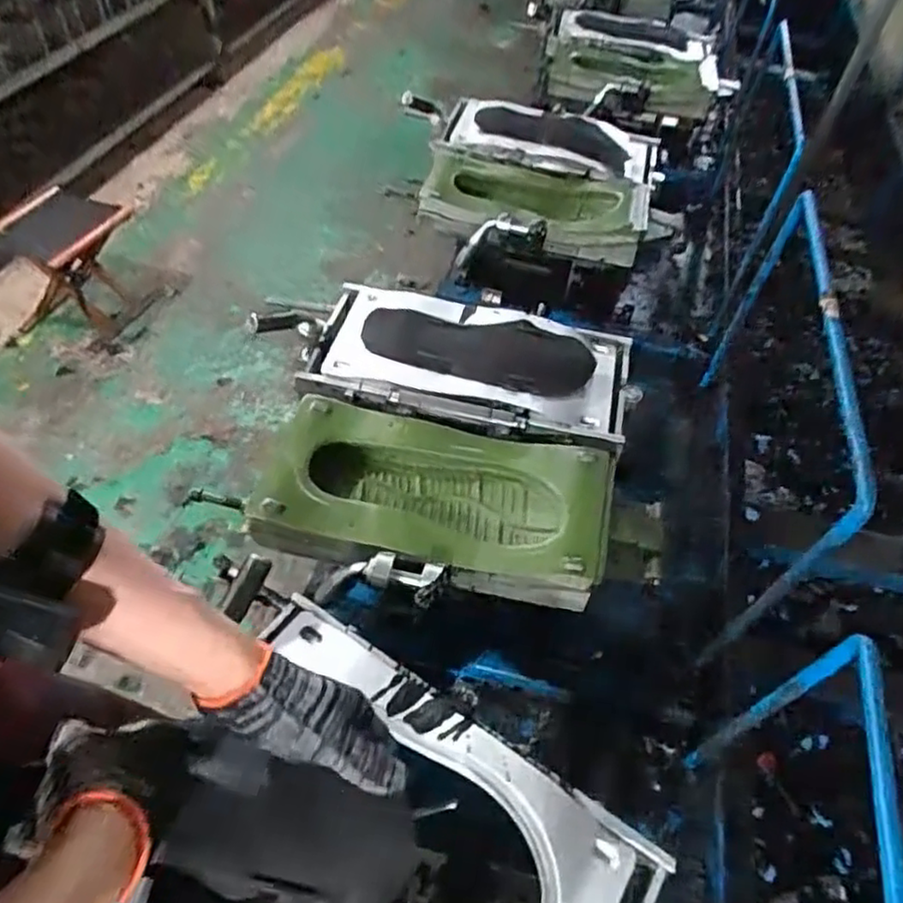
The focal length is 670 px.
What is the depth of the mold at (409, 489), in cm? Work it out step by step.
Endpoints: (266, 468), (609, 534)
Physical size ≈ 37.8 cm
Size in pixels = √((609 − 266)² + (534 − 468)²) = 349 px
Distance = focal length × physical size / size in pixels = 670 × 37.8 / 349 = 72.6 cm
